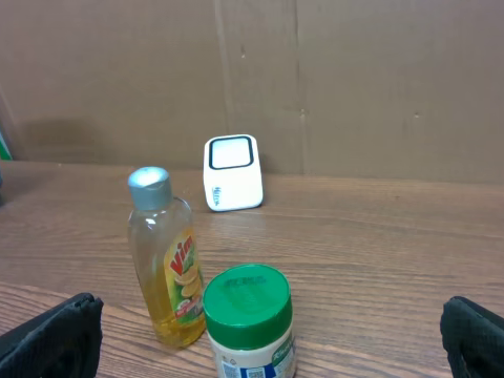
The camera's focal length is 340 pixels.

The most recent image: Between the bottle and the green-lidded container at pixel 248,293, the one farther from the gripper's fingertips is the bottle.
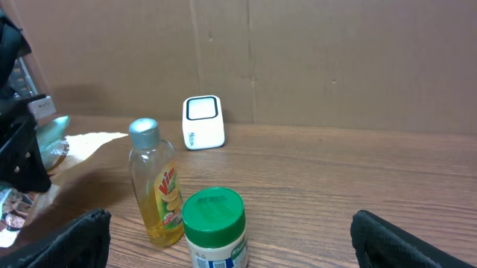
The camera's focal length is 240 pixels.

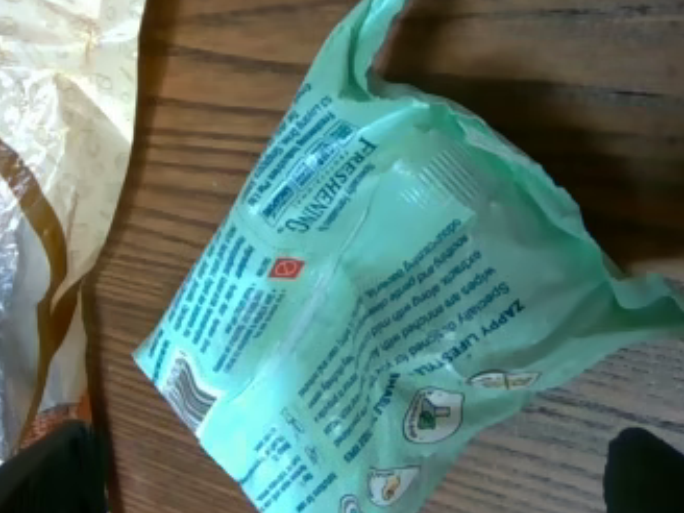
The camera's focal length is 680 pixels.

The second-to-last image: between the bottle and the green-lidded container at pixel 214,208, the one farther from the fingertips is the bottle.
